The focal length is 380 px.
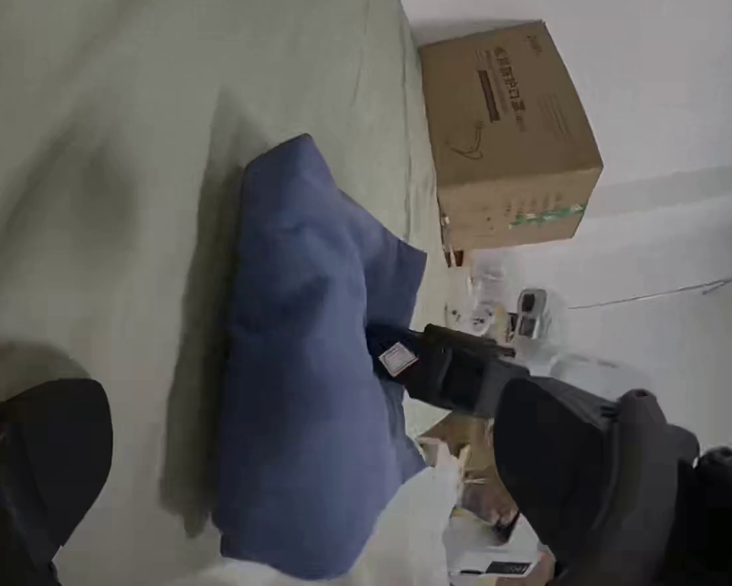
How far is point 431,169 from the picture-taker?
35.10 inches

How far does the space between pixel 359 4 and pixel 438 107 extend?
753 millimetres

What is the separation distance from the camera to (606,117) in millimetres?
1488

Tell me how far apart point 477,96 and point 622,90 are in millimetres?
890

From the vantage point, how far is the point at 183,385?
12.4 centimetres

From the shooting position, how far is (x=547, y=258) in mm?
2872

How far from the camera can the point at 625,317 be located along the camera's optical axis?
3.09 m

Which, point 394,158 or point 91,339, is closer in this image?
point 91,339

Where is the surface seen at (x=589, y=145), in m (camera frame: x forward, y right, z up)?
(0.907, 0.651, 0.375)

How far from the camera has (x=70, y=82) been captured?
7.2 cm

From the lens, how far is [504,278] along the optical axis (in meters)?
1.70

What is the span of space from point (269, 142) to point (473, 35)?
4.279 feet

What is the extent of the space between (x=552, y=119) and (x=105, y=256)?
117.5 cm

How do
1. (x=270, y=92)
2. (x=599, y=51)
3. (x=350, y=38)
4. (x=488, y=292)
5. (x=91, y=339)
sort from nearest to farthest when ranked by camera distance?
(x=91, y=339) < (x=270, y=92) < (x=350, y=38) < (x=599, y=51) < (x=488, y=292)

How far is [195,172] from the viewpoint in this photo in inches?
5.06

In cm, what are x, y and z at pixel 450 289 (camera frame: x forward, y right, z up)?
(110.7, 24.7, 0.5)

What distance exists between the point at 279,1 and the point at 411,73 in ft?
2.41

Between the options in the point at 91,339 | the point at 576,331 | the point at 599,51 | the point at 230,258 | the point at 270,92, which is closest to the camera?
the point at 91,339

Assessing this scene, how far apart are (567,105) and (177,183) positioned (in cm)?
118.8

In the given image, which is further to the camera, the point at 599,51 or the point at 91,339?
the point at 599,51

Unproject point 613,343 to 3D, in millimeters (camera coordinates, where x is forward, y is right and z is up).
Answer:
(3102, 2303, -576)

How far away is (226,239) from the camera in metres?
0.15
